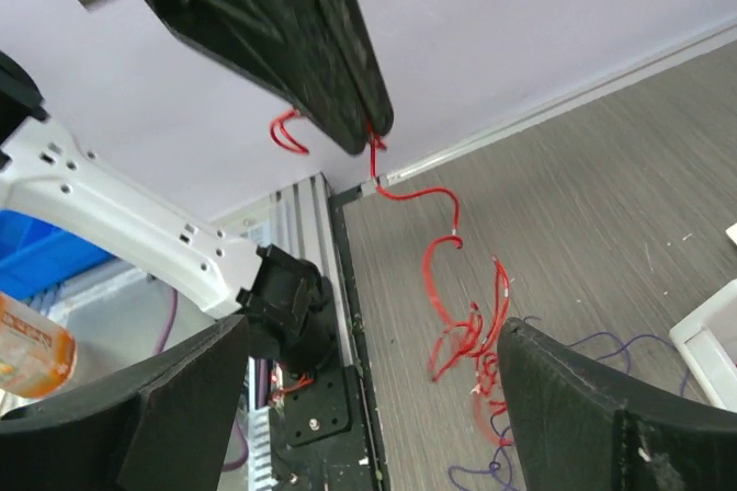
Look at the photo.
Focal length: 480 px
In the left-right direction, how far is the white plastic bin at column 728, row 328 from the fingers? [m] 0.271m to the right.
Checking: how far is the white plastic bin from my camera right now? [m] Roughly 0.359m.
